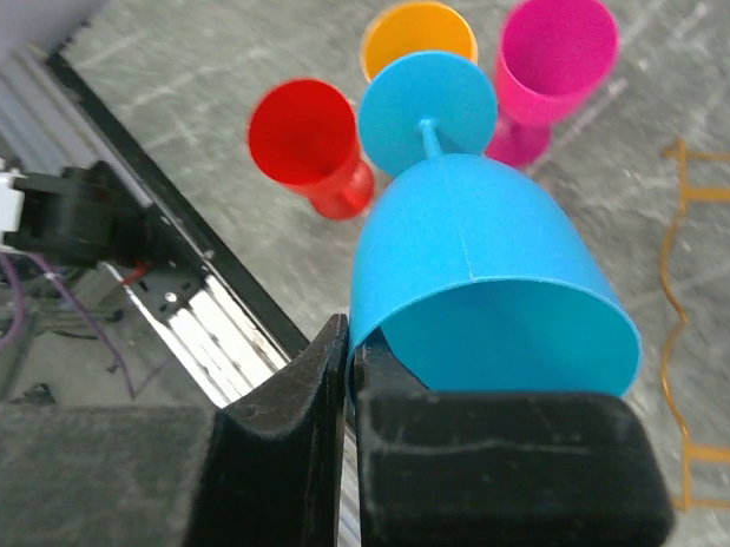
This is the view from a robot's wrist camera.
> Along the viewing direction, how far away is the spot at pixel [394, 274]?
The camera is 120 millimeters from the spot at pixel [394, 274].
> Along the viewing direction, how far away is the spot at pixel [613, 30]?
The camera is 319 millimeters from the spot at pixel [613, 30].
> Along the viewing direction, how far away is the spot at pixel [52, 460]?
The camera is 32 millimeters from the spot at pixel [52, 460].
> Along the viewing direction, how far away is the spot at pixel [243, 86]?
The camera is 532 millimeters from the spot at pixel [243, 86].
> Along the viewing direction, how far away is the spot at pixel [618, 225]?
The camera is 462 millimeters from the spot at pixel [618, 225].
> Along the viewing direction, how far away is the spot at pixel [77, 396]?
The camera is 1377 millimeters from the spot at pixel [77, 396].
